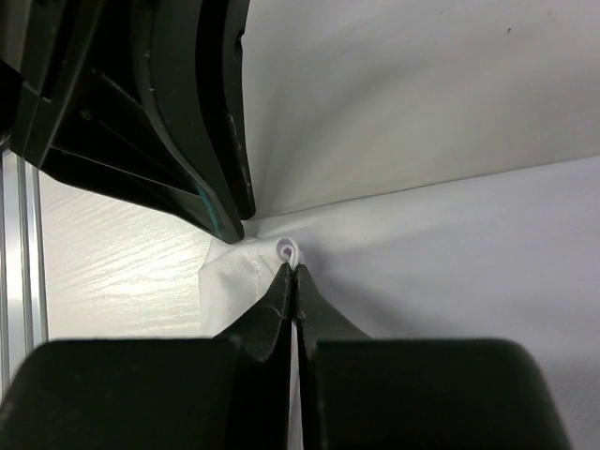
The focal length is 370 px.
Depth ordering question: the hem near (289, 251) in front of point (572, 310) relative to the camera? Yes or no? No
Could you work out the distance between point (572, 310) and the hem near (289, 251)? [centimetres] It comes to 10 centimetres.
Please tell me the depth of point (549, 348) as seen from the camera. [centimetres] 12 centimetres or so.
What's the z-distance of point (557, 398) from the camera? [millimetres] I'd say 31 millimetres.
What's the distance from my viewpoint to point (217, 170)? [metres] 0.13 metres from the camera.
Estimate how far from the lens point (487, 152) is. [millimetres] 131 millimetres, roughly.
